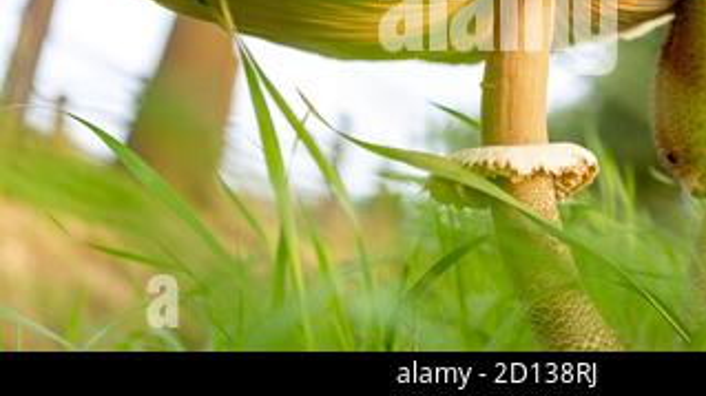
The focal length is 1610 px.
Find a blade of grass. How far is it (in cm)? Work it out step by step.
Position in the image: (501, 195)
Edge pixels: (341, 133), (687, 332)
Apparent size = sqrt((687 - 341)**2 + (332 - 133)**2) = 399 px
True size ~ 8.6 cm
Distance from the camera = focal length * true size / apparent size = 1610 * 8.6 / 399 = 34.7 cm
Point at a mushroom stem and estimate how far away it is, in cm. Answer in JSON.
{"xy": [538, 191], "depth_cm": 39.3}
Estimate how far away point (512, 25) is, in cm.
39.8
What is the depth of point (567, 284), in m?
0.383
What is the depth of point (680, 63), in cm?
40.1
